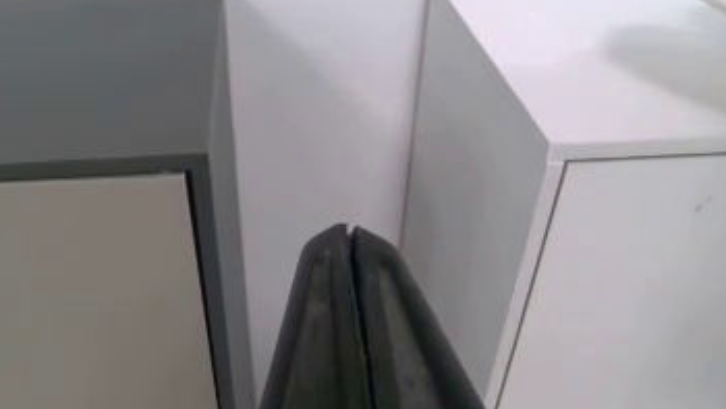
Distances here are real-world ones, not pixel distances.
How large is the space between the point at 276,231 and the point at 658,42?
1.281ft

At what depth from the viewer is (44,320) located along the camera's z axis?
0.37 metres

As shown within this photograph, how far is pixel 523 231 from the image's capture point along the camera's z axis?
0.38 m

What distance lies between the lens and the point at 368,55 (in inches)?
24.12

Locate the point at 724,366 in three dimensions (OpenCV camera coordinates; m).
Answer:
(0.243, 0.111, 0.481)

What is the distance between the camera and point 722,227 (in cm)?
39.5

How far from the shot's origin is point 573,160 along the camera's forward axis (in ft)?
1.16

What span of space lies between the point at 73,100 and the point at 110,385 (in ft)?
0.57

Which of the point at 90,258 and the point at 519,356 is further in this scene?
the point at 519,356

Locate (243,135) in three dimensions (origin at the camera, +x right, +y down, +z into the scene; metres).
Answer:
(-0.114, -0.063, 0.644)

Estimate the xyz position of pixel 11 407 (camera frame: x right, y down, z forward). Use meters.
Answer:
(-0.230, 0.132, 0.415)

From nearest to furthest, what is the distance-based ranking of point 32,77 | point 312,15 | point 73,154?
1. point 73,154
2. point 32,77
3. point 312,15

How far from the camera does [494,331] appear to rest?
1.417ft

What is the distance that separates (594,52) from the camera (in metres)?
0.45

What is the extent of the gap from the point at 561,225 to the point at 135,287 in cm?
23.1

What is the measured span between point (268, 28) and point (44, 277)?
0.31m

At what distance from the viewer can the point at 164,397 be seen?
1.389ft

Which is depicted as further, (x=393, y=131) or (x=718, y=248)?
(x=393, y=131)

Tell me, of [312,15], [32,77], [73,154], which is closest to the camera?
[73,154]

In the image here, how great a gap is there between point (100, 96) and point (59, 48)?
0.269 ft

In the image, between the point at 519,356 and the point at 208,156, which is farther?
the point at 519,356

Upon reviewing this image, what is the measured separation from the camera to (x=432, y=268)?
0.59 m

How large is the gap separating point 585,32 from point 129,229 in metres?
0.32
